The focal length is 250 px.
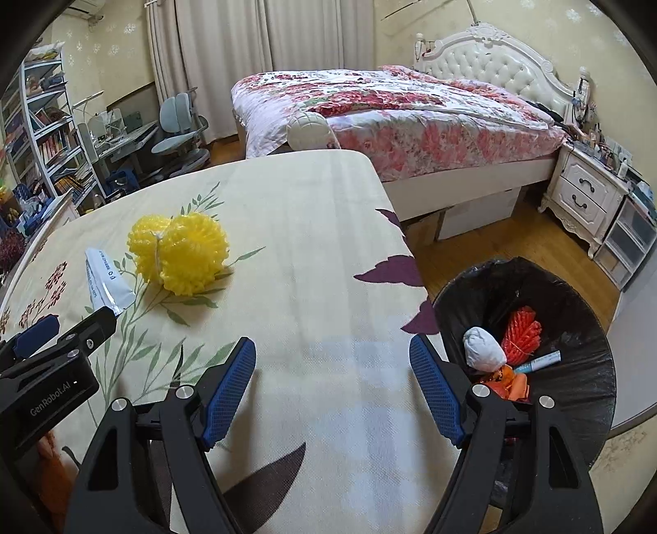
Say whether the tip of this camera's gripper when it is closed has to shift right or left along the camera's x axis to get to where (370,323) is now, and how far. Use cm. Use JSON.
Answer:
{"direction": "right", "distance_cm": 2.0}

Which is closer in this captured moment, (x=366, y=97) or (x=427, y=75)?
(x=366, y=97)

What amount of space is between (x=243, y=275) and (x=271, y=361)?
0.07 metres

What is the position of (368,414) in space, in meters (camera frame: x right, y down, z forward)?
(0.017, 0.065, 0.105)

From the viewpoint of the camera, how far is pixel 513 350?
0.820ft

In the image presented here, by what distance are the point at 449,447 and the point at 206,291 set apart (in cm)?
16.9

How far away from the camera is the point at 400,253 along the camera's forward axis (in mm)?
175

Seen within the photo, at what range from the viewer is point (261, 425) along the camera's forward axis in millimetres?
101

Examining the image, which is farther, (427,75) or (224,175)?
(427,75)

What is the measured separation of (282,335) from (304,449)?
6.2 centimetres

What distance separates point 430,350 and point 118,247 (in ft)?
0.99

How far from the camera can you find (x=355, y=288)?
153 mm

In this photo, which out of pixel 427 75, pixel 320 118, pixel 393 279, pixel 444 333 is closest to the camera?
pixel 393 279

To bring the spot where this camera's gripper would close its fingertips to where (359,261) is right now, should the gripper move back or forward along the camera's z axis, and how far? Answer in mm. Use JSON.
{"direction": "forward", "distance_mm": 39}

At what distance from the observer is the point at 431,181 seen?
0.73m

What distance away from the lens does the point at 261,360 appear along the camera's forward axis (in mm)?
123

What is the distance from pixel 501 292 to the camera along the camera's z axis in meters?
0.26

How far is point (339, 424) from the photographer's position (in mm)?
102

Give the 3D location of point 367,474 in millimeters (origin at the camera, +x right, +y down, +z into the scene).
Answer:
(16, 88, 86)

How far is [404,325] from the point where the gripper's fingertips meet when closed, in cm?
4.1

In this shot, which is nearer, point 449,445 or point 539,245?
point 449,445

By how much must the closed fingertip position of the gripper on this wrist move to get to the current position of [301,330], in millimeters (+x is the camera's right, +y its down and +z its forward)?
(-18, -7, 6)

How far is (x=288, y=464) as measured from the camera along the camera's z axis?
0.292 ft

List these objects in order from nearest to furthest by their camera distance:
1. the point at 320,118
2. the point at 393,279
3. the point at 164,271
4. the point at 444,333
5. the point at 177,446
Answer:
the point at 177,446 < the point at 164,271 < the point at 393,279 < the point at 444,333 < the point at 320,118

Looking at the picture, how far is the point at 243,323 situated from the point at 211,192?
0.610 ft

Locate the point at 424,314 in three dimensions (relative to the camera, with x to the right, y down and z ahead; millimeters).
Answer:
(55, 22, 142)

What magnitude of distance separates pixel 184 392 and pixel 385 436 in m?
0.09
